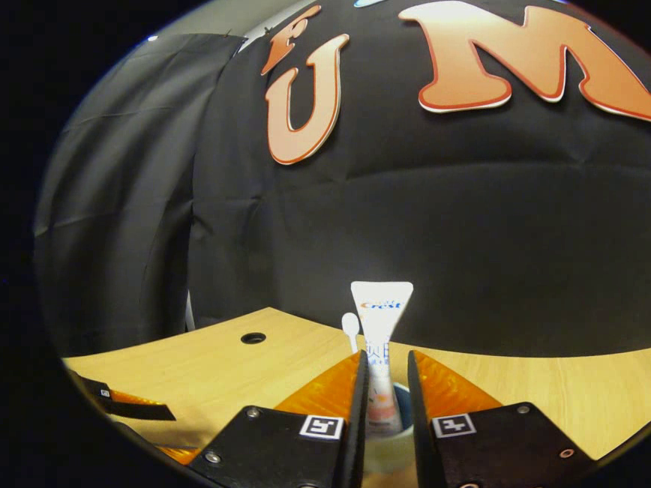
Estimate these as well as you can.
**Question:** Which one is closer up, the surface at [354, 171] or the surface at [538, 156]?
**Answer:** the surface at [538, 156]

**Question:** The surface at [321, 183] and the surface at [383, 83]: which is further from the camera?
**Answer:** the surface at [321, 183]

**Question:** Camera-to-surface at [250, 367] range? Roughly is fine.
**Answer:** 32 centimetres

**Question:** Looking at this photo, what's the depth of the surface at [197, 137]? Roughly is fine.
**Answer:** 63 centimetres

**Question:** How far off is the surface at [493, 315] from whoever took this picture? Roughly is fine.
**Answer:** 23 centimetres

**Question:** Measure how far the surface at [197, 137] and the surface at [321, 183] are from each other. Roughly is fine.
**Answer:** 56 centimetres

